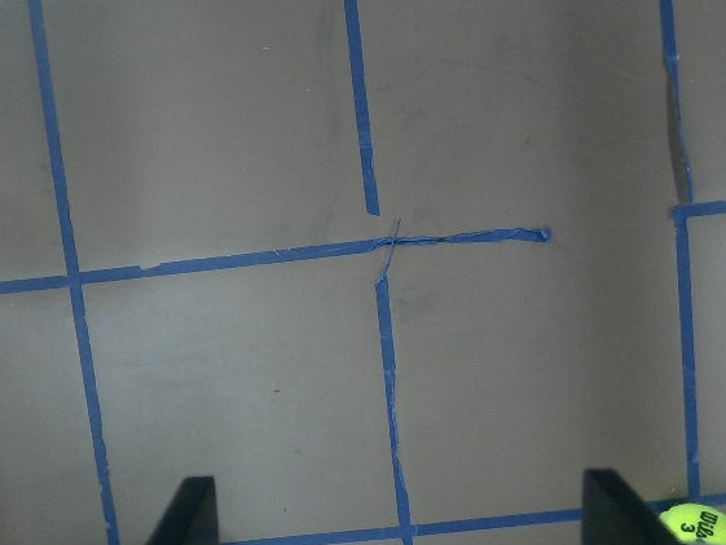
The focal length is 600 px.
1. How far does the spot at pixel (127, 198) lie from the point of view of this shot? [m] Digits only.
0.470
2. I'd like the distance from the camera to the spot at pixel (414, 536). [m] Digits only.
0.500
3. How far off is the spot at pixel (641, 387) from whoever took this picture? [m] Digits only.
0.487
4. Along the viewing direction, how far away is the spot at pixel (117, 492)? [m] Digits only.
0.495
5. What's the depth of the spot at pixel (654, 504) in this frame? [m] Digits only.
0.497
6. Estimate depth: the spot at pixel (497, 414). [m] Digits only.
0.489
